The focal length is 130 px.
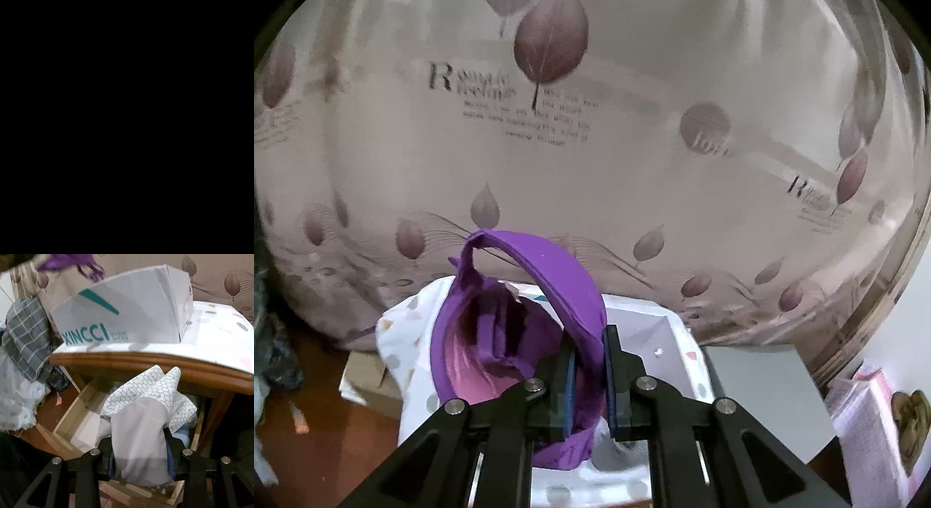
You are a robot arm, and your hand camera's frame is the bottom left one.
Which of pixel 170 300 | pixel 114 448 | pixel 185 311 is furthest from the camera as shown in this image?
pixel 185 311

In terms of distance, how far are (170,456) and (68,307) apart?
0.295m

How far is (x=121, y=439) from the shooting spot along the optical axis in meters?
0.092

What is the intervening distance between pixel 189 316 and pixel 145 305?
13.7 centimetres

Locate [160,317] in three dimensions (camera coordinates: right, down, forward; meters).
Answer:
(0.043, -0.088, 0.159)

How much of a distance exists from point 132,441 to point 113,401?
4.9cm

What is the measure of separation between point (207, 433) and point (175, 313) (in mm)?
274

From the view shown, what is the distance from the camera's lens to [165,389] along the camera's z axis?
4.96 inches

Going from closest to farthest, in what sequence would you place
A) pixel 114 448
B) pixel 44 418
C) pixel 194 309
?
pixel 114 448 → pixel 194 309 → pixel 44 418

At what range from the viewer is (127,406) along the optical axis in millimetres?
116

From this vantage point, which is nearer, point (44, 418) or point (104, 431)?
point (104, 431)

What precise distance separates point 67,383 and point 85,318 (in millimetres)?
995

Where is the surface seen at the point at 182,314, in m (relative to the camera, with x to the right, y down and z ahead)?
(0.082, -0.106, 0.171)

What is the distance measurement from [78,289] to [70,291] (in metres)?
0.061

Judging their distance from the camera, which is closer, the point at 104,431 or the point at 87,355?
the point at 104,431

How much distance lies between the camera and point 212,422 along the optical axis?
0.728ft

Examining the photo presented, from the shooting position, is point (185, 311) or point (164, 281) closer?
point (164, 281)

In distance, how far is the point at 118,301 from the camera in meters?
0.168

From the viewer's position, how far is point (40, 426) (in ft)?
0.953

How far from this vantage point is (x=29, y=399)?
2.975 feet

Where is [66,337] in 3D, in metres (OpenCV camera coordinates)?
(-0.157, -0.113, 0.301)

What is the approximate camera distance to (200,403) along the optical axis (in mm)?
271

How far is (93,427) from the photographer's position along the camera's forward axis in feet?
1.284
